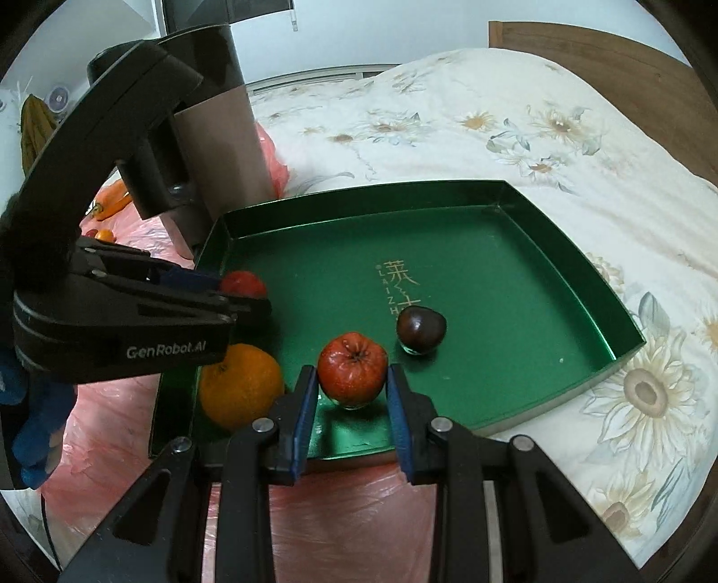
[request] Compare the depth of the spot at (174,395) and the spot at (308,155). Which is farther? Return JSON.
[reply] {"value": "spot at (308,155)"}
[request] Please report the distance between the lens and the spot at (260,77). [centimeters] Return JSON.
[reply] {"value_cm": 134}
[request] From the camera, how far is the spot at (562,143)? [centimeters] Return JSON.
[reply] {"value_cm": 34}
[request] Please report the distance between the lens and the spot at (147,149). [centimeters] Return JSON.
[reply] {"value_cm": 13}
